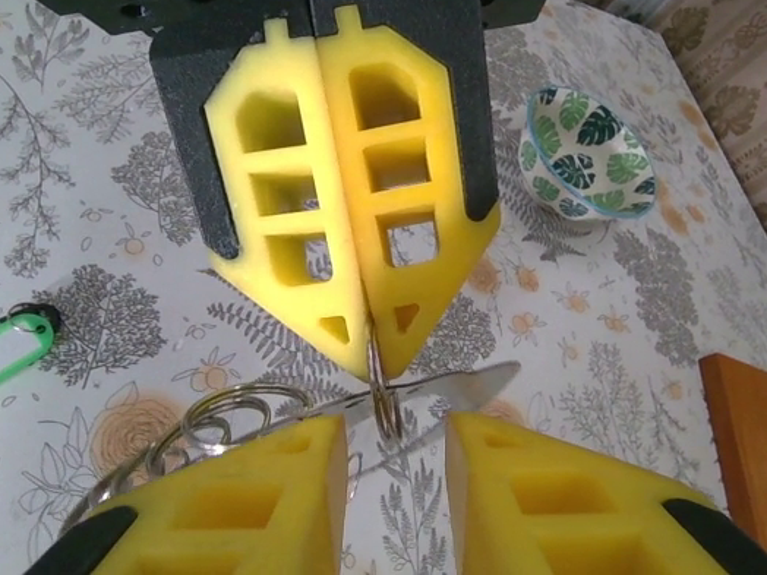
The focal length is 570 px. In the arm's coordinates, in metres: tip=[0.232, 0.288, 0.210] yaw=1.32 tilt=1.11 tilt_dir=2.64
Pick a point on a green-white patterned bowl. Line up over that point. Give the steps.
Green-white patterned bowl: at (586, 166)
Where the gripper would land: (187, 555)
Gap right in the picture ≈ 0.270 m
Gap up in the picture ≈ 0.292 m
Picture right, in the arm's axes = (cos(yaw), sin(yaw)) = (cos(1.32), sin(1.32)) = (0.248, 0.969)
Picture up, in the arm's axes = (-sin(yaw), cos(yaw)) = (-0.969, 0.248)
Move = gap right × picture right + gap up × picture up = 0.270 × (0.248, 0.969) + 0.292 × (-0.969, 0.248) = (-0.216, 0.334) m
New position = tip + move = (0.232, 0.288) + (-0.216, 0.334) = (0.016, 0.622) m
Length of the move = √((-0.216)² + 0.334²) = 0.398 m
Lined up before the move (within 0.02 m)? 0.398 ≥ 0.02, so no
